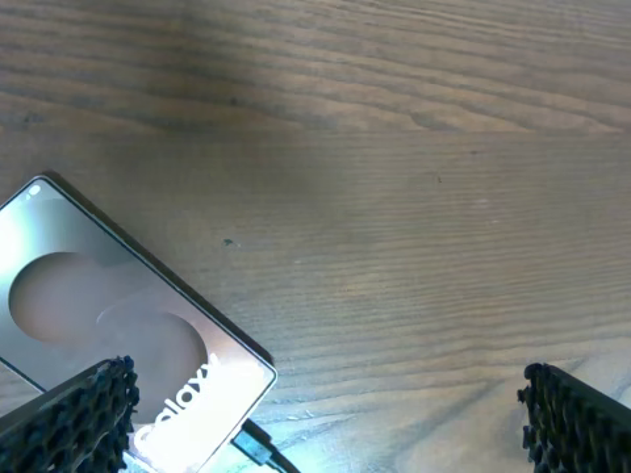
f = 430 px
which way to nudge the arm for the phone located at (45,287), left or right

Left, that's it.

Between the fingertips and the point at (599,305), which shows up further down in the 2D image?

The fingertips are further down in the 2D image.

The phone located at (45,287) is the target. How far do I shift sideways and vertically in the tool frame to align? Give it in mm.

It's 144 millimetres left and 41 millimetres down in the gripper's frame.

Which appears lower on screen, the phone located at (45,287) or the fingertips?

The fingertips are lower in the frame.

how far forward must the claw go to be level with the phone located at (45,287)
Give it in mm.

Estimated 105 millimetres.

